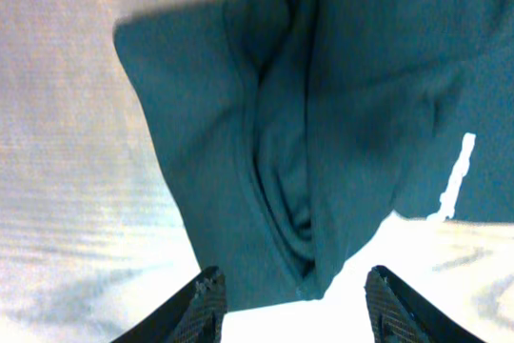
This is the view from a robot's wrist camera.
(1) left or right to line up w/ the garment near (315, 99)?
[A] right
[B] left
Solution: A
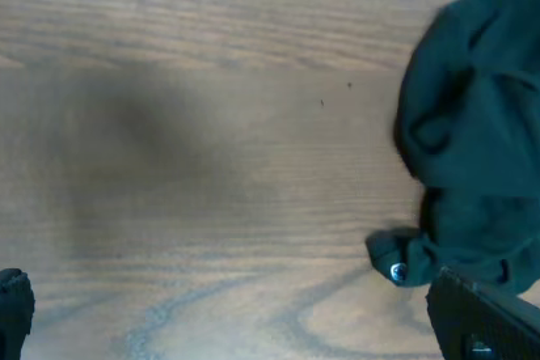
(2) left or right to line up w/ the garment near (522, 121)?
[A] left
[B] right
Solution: B
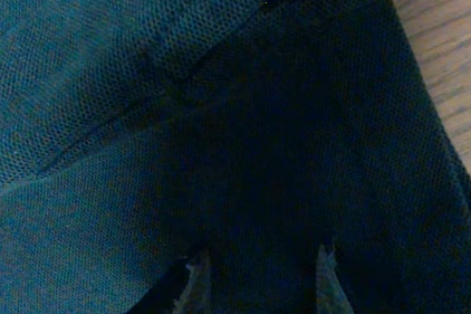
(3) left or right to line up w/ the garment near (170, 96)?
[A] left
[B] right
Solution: A
